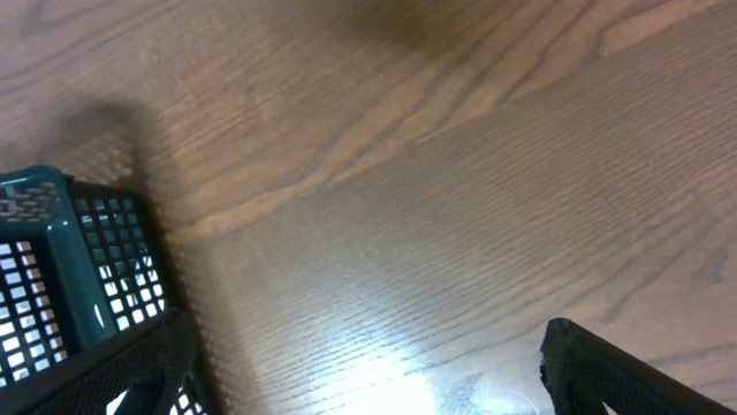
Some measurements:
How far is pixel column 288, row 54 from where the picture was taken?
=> The camera is 0.30 metres from pixel column 288, row 54.
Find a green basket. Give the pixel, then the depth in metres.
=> column 69, row 265, 0.32 metres
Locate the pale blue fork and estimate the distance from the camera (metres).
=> There isn't a pale blue fork in this view.
